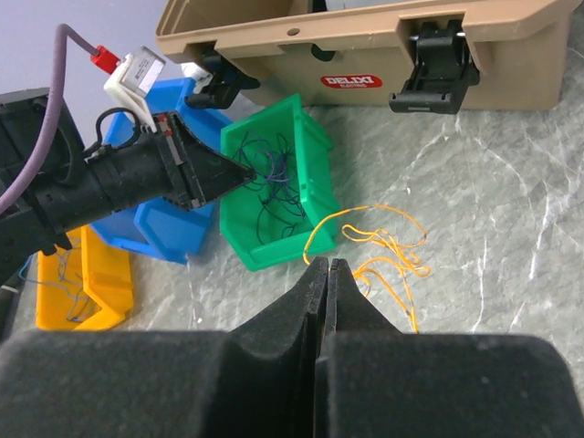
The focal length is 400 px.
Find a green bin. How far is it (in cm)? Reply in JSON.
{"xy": [265, 232], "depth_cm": 51.3}
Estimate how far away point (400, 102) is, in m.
0.303
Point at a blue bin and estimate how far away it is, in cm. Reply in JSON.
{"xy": [153, 230], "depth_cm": 50.0}
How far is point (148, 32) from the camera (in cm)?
64.4
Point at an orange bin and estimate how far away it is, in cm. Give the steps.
Position in the image: (75, 300)
Edges: (37, 278), (130, 278)
Size in the image = 130 - 37 = 93 px
Real size ≈ 14.0 cm
Depth = focal length * real size / size in the image = 400 * 14.0 / 93 = 60.2 cm
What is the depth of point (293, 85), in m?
0.495
